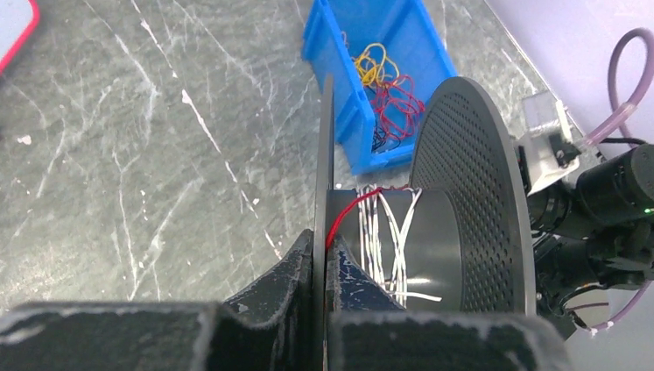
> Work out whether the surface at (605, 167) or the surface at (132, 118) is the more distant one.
surface at (132, 118)
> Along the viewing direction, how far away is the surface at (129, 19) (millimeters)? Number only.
513
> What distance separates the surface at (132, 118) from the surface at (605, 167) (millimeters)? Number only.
507
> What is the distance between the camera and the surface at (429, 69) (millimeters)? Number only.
523
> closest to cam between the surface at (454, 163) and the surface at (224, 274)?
surface at (454, 163)
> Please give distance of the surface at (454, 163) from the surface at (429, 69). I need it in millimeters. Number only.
393
